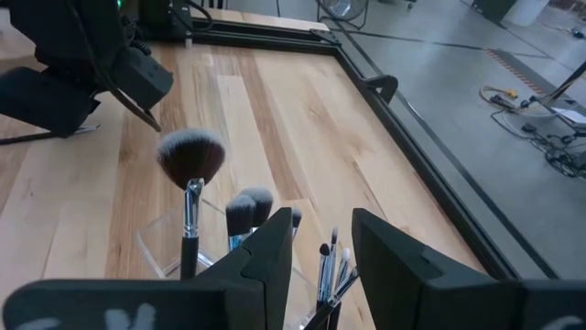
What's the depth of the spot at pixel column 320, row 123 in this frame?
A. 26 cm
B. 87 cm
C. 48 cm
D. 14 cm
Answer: C
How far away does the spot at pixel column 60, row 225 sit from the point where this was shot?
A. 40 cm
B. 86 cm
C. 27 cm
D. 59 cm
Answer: C
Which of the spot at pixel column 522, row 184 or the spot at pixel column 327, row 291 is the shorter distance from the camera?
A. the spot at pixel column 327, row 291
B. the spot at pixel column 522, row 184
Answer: A
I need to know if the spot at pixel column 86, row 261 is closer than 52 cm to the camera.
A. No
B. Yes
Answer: B
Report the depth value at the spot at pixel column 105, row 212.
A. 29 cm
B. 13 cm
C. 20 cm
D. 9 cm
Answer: A
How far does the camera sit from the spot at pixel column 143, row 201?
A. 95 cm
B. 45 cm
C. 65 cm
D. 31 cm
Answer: D
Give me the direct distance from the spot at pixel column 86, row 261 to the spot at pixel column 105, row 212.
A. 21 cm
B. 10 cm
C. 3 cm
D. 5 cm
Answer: D
